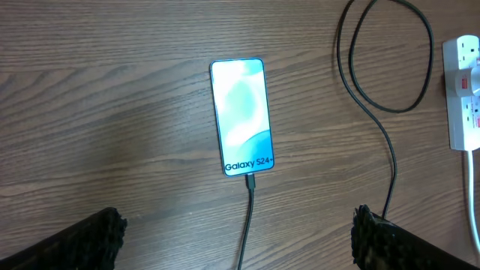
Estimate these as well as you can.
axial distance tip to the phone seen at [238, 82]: 10 inches
